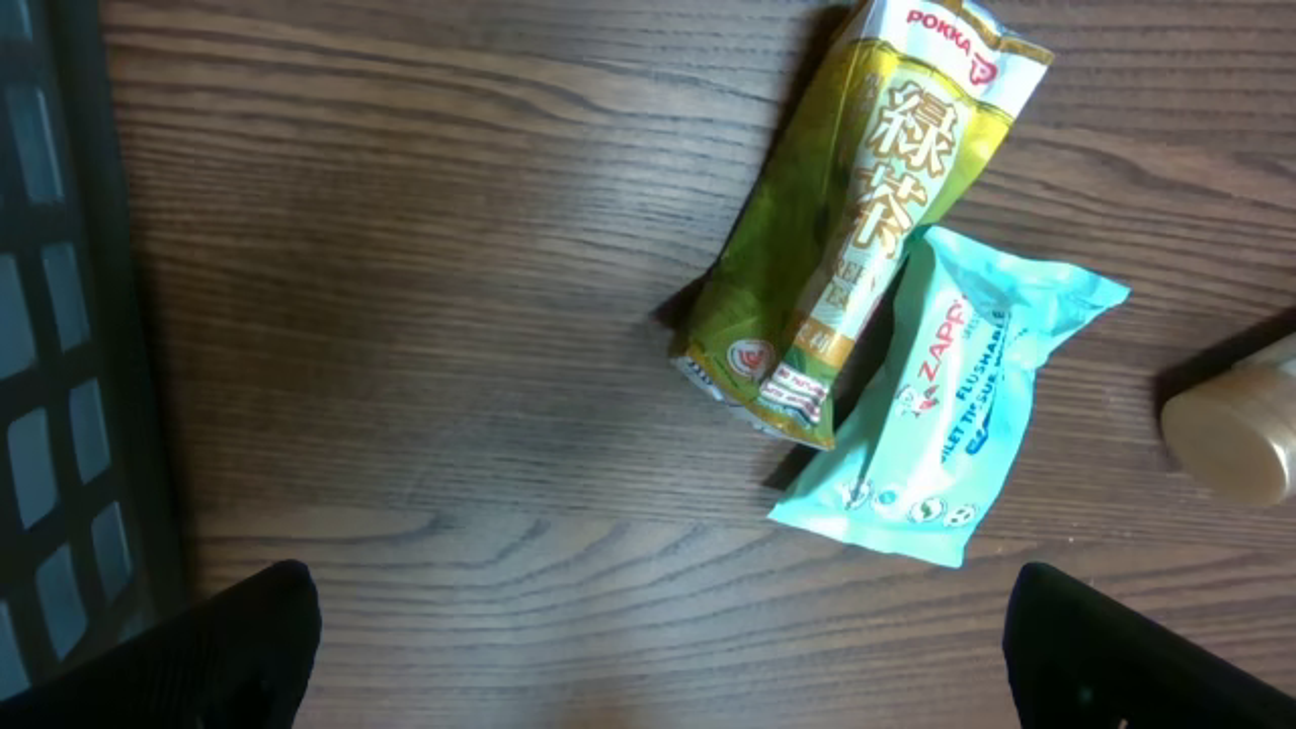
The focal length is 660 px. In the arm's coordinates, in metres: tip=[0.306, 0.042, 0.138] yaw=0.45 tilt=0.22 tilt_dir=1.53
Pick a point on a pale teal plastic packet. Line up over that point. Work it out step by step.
Pale teal plastic packet: pixel (894, 495)
Going straight down, the gripper lands at: (605, 353)
Error right in the image ≈ 0.100 m
Error up in the image ≈ -0.046 m
Image right, in the arm's axes = (cos(yaw), sin(yaw)) = (cos(0.45), sin(0.45)) = (0.900, 0.435)
Image up, in the arm's axes = (-sin(yaw), cos(yaw)) = (-0.435, 0.900)
Move = error right · image right + error up · image up = 0.100 · (0.900, 0.435) + (-0.046) · (-0.435, 0.900) = (0.110, 0.002) m
Target = tip + move = (0.306, 0.042) + (0.110, 0.002) = (0.416, 0.044) m
Distance to move = √(0.110² + 0.002²) = 0.110 m
Lined up to begin with (within 0.02 m)? 0.110 ≥ 0.02, so no
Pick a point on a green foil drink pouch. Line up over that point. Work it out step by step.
Green foil drink pouch: pixel (924, 82)
Going straight down, the gripper lands at: (605, 353)
Error right in the image ≈ 0.082 m
Error up in the image ≈ 0.086 m
Image right, in the arm's axes = (cos(yaw), sin(yaw)) = (cos(0.45), sin(0.45)) = (0.900, 0.435)
Image up, in the arm's axes = (-sin(yaw), cos(yaw)) = (-0.435, 0.900)
Move = error right · image right + error up · image up = 0.082 · (0.900, 0.435) + 0.086 · (-0.435, 0.900) = (0.036, 0.113) m
Target = tip + move = (0.306, 0.042) + (0.036, 0.113) = (0.342, 0.155) m
Distance to move = √(0.036² + 0.113²) = 0.119 m
Lined up to begin with (within 0.02 m)? 0.119 ≥ 0.02, so no
